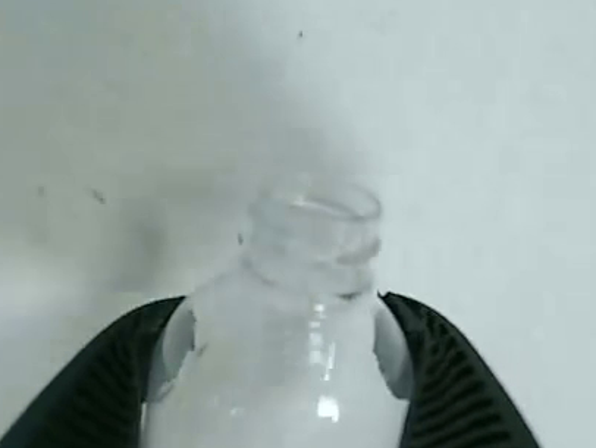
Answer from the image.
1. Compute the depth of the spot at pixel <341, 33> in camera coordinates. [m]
0.122 m
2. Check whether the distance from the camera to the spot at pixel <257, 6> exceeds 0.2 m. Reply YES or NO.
NO
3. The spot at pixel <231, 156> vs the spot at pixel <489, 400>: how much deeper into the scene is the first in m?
0.027 m
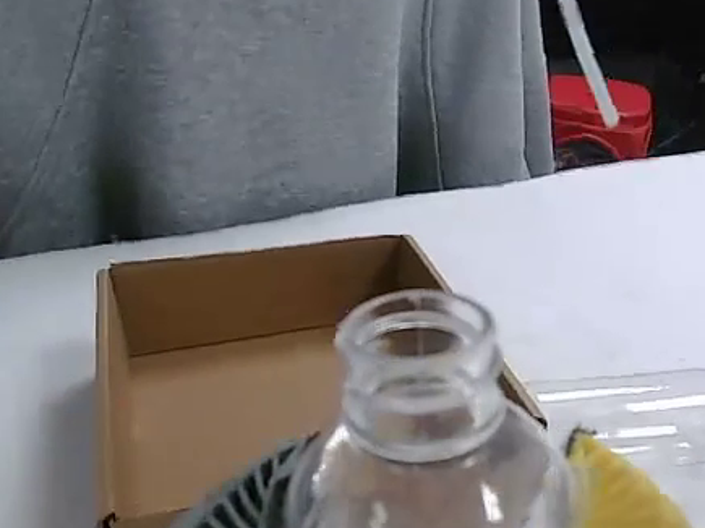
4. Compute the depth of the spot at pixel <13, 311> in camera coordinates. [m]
0.421 m
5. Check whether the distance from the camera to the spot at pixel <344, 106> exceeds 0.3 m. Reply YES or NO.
YES
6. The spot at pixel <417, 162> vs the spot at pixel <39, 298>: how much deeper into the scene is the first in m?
0.165 m
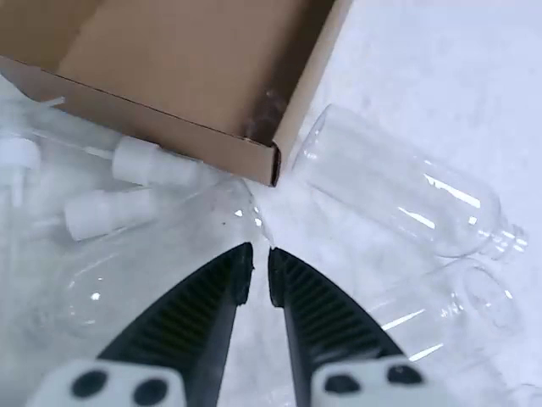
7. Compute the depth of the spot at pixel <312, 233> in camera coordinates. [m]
0.208 m
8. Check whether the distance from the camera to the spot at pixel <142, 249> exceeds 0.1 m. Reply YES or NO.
YES
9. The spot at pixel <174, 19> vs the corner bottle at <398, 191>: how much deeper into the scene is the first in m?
0.033 m
